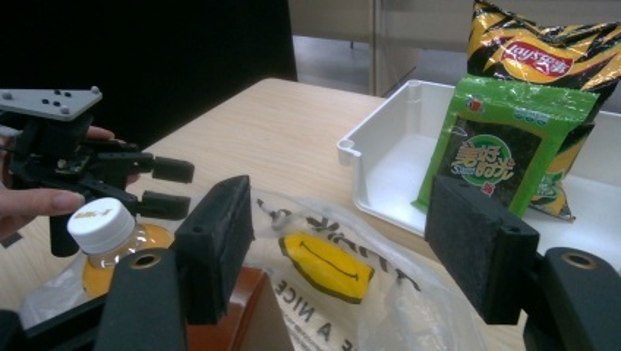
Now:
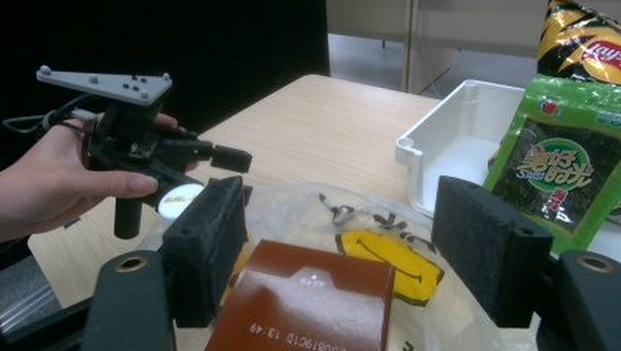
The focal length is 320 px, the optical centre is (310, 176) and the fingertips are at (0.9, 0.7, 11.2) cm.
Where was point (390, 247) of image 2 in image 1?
[329, 248]
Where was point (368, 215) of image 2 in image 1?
[301, 218]
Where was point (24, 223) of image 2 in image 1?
out of view
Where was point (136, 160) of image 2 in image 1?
[63, 176]
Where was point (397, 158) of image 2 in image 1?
[340, 160]
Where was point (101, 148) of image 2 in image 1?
[24, 165]
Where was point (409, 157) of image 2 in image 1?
[350, 158]
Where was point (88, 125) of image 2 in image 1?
[10, 141]
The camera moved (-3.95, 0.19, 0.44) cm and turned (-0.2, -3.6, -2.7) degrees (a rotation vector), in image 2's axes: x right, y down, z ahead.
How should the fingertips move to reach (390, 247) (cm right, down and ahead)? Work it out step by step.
Match in image 1: (329, 248)
Lens distortion: small
Corrected for the turn = (329, 248) rotated by (0.2, 3.6, 2.7) degrees = (346, 249)
Parallax in x = 346 - 390 = -44 px
Pixels from centre = 346 - 310 = 36 px
Depth = (focal length · move right - pixels from centre · move ahead) / parallax = (320 · (-3.95) - 36 · 0.44) / (-44) = (-1264 - 15.84) / (-44) = -1279.84 / (-44) = 29.1 cm
Right of the camera = (x - centre x) · depth / focal length = (390 - 310) · 29.1 / 320 = 7.3 cm
Down from the camera = (y - centre y) · depth / focal length = (247 - 176) · 29.1 / 320 = 6.5 cm
Offset = (right, down, depth) - fingertips = (7.3, 6.5, 29.1) - (0.9, 0.7, 11.2) = (6.4, 5.8, 17.9) cm
Between the fingers? no
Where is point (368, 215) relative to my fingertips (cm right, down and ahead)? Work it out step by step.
Match in image 1: (301, 218)
Lens distortion: small
Corrected for the turn = (301, 218) rotated by (0.2, 3.6, 2.7) degrees = (319, 217)
Parallax in x = 319 - 368 = -49 px
Pixels from centre = 319 - 310 = 9 px
Depth = (focal length · move right - pixels from centre · move ahead) / parallax = (320 · (-3.95) - 9 · 0.44) / (-49) = (-1264 - 3.96) / (-49) = -1267.96 / (-49) = 25.9 cm
Right of the camera = (x - centre x) · depth / focal length = (368 - 310) · 25.9 / 320 = 4.7 cm
Down from the camera = (y - centre y) · depth / focal length = (215 - 176) · 25.9 / 320 = 3.2 cm
Offset = (right, down, depth) - fingertips = (4.7, 3.2, 25.9) - (0.9, 0.7, 11.2) = (3.8, 2.5, 14.7) cm
Between the fingers? no
